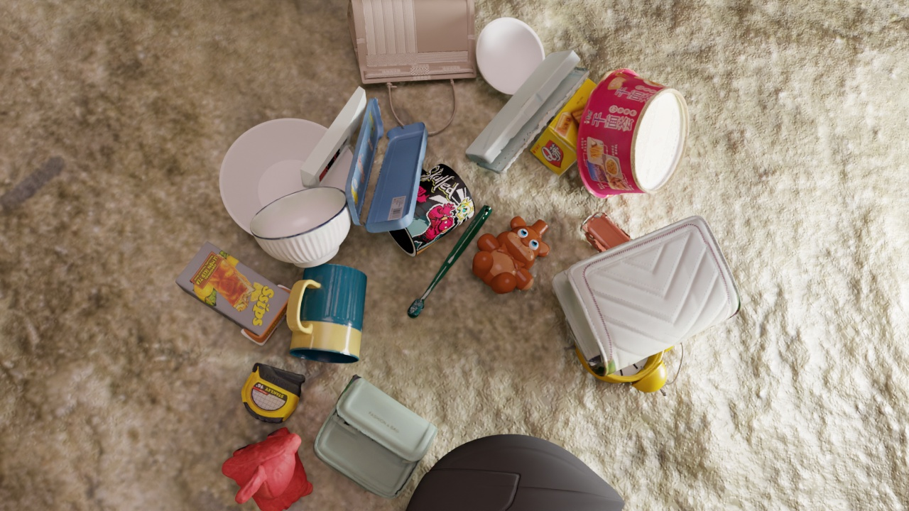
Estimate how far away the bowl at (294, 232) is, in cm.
77.3
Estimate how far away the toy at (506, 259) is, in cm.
86.5
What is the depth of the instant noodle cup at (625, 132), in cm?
87.5
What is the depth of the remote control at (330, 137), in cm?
82.9
